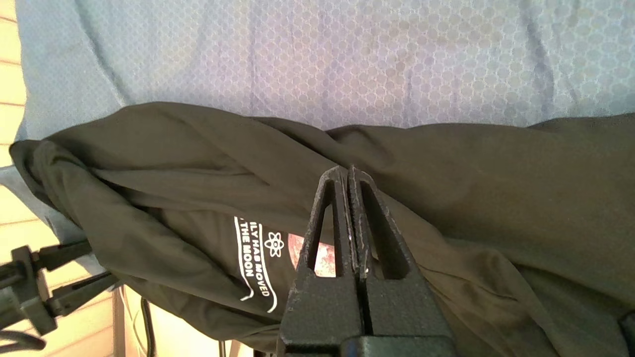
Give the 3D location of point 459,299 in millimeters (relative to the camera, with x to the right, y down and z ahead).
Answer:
(84, 71, 190)

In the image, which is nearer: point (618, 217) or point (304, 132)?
point (618, 217)

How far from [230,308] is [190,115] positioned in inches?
7.18

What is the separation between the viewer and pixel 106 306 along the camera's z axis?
4.418 ft

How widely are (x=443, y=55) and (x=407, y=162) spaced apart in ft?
0.251

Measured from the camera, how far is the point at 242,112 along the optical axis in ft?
0.929

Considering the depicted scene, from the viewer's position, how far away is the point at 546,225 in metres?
0.172

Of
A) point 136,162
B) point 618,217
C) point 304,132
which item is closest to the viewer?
point 618,217

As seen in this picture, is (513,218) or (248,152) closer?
(513,218)

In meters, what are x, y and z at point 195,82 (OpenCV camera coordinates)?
(-0.119, -0.094, 0.304)

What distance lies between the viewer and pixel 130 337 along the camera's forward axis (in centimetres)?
137.1

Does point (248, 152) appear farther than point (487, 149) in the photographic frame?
Yes

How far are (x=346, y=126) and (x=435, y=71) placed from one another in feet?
0.232

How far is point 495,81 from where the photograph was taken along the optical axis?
198 millimetres

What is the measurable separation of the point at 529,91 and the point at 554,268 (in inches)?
4.06

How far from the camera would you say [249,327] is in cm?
29.2

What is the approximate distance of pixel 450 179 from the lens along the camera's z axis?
190 mm

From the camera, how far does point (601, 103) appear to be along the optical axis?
0.175 meters

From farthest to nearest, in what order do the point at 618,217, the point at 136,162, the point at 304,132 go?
the point at 136,162
the point at 304,132
the point at 618,217

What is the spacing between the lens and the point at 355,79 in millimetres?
237

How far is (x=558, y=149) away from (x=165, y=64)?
33.5 cm

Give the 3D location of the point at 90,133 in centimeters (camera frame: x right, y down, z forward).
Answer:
(-25.9, -5.3, 35.7)

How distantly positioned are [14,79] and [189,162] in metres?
1.142
